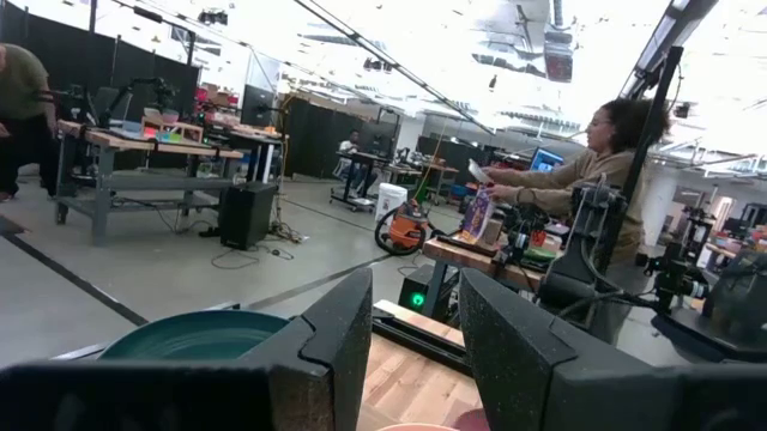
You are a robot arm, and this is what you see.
In the gripper's forward direction, the gap from the tips to the dark green plate near (200, 335) measures 197 millimetres.
With respect to the gripper tips, the lateral displacement of the dark green plate near (200, 335) is 180 millimetres left.
In the wrist camera image, pointing straight at the dark green plate near (200, 335) requires the gripper to move down.
